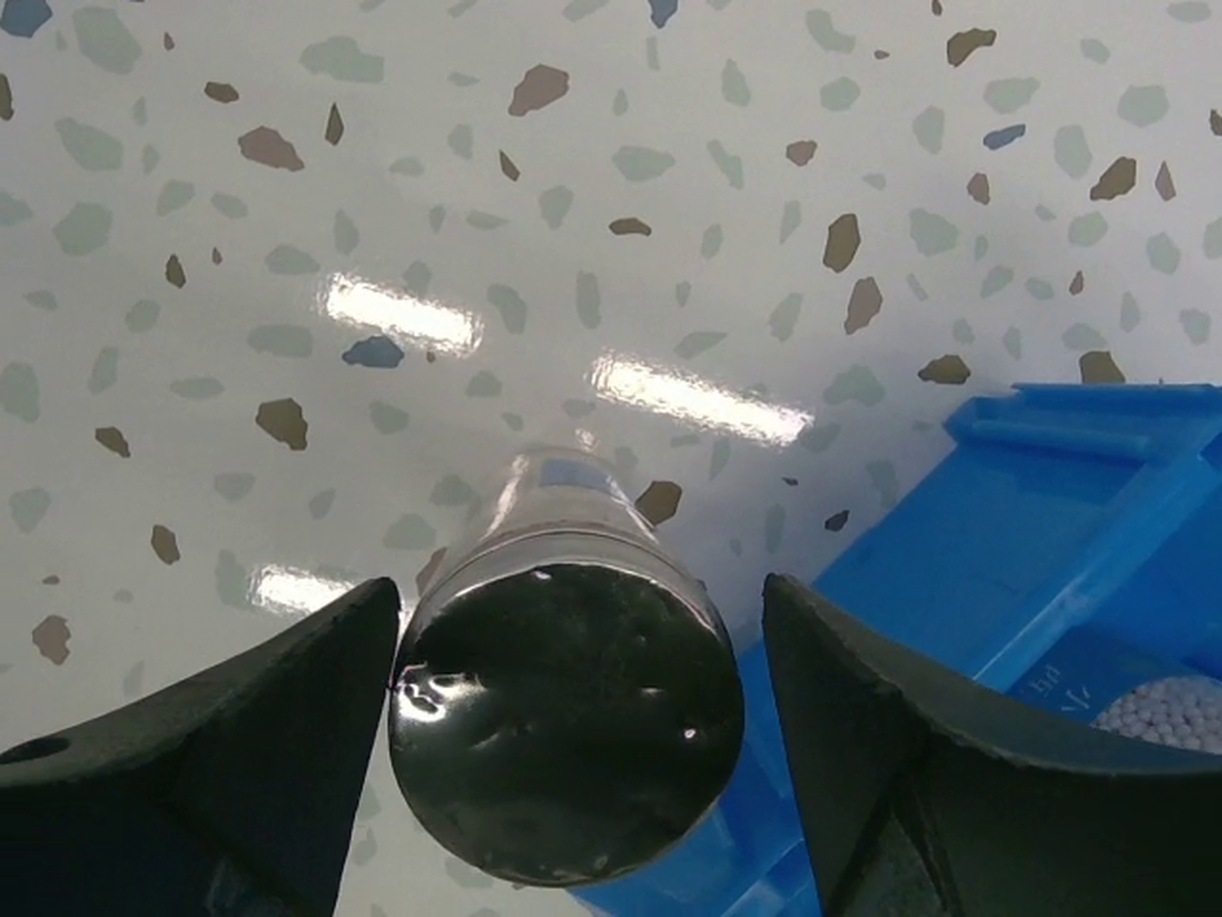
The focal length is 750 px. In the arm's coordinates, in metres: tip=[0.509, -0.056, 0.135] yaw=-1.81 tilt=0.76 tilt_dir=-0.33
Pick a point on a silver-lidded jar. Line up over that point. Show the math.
Silver-lidded jar: at (566, 698)
Spot straight below the gripper: (582, 587)
Error right in the image ~ -0.004 m
Error up in the image ~ -0.009 m
Image right, in the arm's axes = (cos(yaw), sin(yaw)) = (cos(-1.81), sin(-1.81)) = (-0.237, -0.972)
Image up, in the arm's axes = (-sin(yaw), cos(yaw)) = (0.972, -0.237)
Move = error right * image right + error up * image up = -0.004 * (-0.237, -0.972) + (-0.009) * (0.972, -0.237) = (-0.008, 0.006) m
New position = tip + move = (0.509, -0.056) + (-0.008, 0.006) = (0.501, -0.050) m
Distance to move = sqrt((-0.008)**2 + 0.006**2) = 0.010 m
Lined up to begin with (within 0.02 m)? 0.010 < 0.02, so yes
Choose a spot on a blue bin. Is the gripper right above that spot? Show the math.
Blue bin: at (1072, 511)
Spot straight below the gripper: (582, 587)
Error right in the image ~ 0.123 m
Error up in the image ~ 0.010 m
Image right, in the arm's axes = (cos(yaw), sin(yaw)) = (cos(-1.81), sin(-1.81)) = (-0.237, -0.972)
Image up, in the arm's axes = (-sin(yaw), cos(yaw)) = (0.972, -0.237)
Move = error right * image right + error up * image up = 0.123 * (-0.237, -0.972) + 0.010 * (0.972, -0.237) = (-0.019, -0.122) m
New position = tip + move = (0.509, -0.056) + (-0.019, -0.122) = (0.490, -0.178) m
Distance to move = sqrt((-0.019)**2 + (-0.122)**2) = 0.123 m
Lined up (within 0.02 m)? 0.123 >= 0.02, so no
